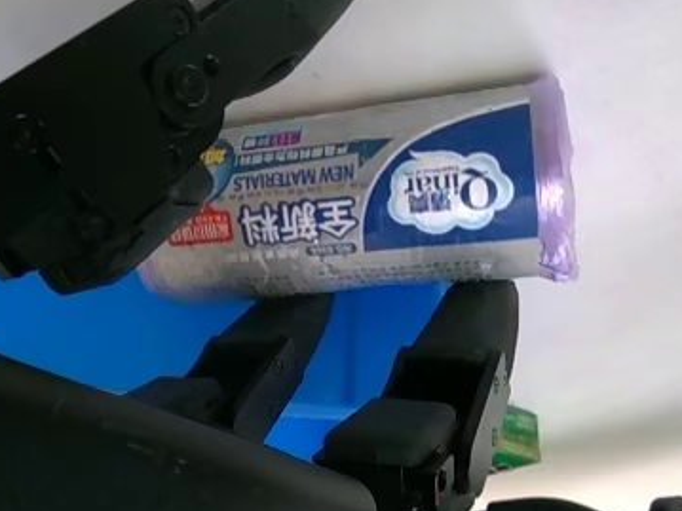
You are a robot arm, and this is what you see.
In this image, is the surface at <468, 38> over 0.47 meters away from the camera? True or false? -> False.
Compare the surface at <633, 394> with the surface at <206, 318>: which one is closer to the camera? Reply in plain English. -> Of the surface at <633, 394> and the surface at <206, 318>, nearest the camera position is the surface at <206, 318>.
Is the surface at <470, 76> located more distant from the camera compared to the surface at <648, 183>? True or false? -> False.
